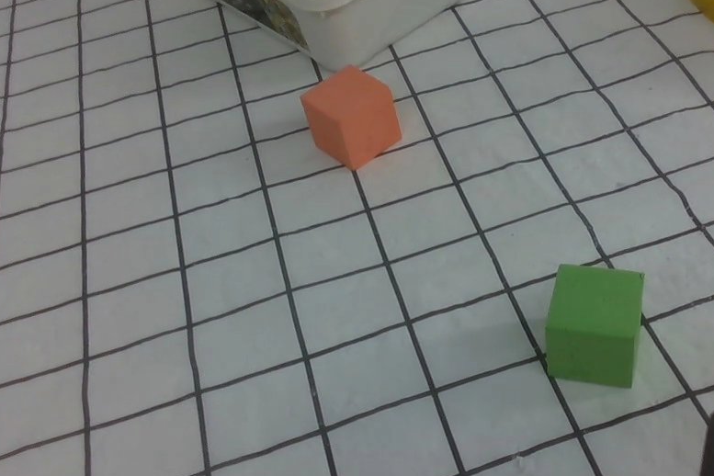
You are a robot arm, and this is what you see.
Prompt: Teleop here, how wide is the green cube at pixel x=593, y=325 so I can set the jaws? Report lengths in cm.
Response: Maybe 3.6 cm.

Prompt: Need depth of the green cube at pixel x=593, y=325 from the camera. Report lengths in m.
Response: 0.320 m, roughly.

